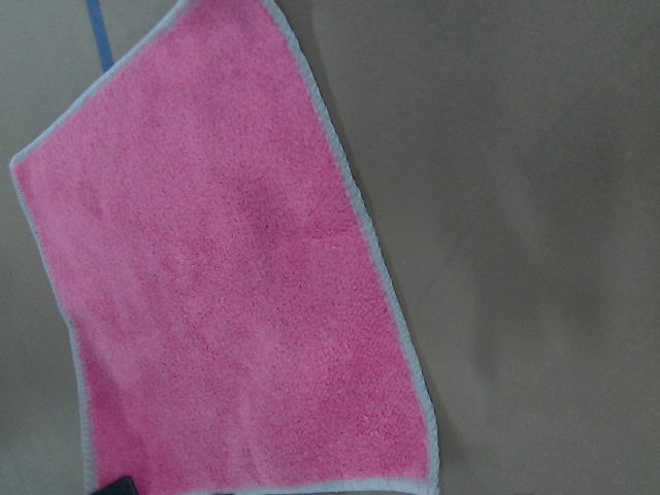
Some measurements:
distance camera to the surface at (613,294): 161 millimetres
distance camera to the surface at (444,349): 194 millimetres
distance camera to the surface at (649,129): 148 millimetres
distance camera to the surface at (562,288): 168 millimetres
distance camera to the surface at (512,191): 171 millimetres
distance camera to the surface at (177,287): 261 millimetres
